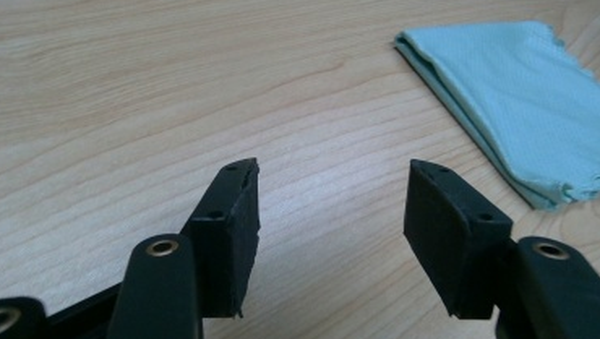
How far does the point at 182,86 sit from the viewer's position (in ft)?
0.517

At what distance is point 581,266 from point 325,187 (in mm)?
90

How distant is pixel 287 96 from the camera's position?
16.7cm

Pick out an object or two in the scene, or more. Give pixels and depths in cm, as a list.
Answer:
- cloth [526, 101]: 20.2 cm

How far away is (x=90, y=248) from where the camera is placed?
0.110 meters

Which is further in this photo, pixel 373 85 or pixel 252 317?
pixel 373 85

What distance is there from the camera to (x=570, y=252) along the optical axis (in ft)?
0.211

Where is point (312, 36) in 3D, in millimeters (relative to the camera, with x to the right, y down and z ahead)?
(7, -76, 200)

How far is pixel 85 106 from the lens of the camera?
141 mm

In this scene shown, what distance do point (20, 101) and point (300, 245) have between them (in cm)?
12.3

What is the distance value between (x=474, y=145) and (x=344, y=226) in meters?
0.087

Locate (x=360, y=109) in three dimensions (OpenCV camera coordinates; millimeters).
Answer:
(30, -29, 173)

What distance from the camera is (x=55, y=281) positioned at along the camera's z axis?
0.103 meters

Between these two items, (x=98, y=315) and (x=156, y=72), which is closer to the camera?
(x=98, y=315)

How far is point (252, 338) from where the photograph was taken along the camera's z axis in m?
0.105

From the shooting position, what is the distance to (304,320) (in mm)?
111

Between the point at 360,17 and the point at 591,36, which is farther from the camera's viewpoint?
the point at 591,36

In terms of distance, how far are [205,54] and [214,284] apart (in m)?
0.132
